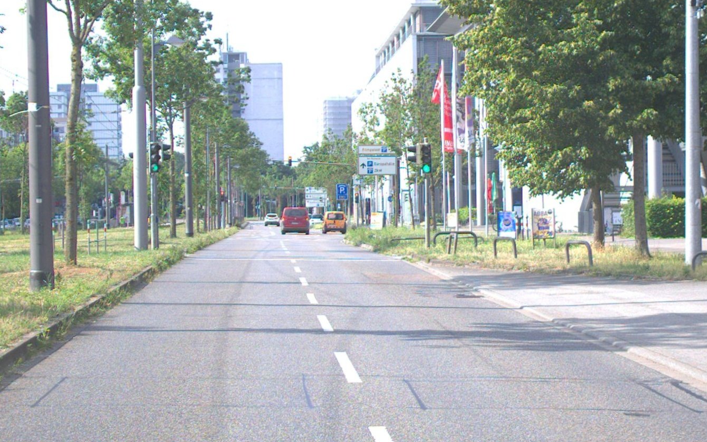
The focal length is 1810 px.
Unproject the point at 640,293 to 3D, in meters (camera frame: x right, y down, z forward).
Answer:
(4.54, 1.15, 28.67)

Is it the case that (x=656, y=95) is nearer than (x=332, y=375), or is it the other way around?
(x=332, y=375)

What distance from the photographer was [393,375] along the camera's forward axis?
1584cm

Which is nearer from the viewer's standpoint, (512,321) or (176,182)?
(512,321)

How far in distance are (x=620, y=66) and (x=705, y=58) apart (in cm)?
286

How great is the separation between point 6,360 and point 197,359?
7.68 feet

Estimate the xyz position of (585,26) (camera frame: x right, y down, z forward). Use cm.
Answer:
(496, -413, 3876)

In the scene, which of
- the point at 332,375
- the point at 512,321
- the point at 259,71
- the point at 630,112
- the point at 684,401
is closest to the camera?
the point at 684,401

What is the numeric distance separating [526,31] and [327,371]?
23303 mm

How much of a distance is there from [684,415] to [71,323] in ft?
28.0

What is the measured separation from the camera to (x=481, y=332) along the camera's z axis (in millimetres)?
21043

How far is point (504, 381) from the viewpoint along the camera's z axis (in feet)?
50.9

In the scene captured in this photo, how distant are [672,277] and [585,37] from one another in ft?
24.3

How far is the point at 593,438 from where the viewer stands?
11848 millimetres

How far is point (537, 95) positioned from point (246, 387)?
85.4ft

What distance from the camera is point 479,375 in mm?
15964

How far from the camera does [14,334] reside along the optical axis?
1745cm

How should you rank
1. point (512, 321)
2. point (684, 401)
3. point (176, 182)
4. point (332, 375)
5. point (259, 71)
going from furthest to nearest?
point (259, 71), point (176, 182), point (512, 321), point (332, 375), point (684, 401)

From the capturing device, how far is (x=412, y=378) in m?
15.6

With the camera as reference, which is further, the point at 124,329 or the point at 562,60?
the point at 562,60

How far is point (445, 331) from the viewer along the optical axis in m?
20.9

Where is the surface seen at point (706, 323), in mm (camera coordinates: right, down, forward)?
(4271, 1234, 21907)

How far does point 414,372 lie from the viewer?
16309 mm
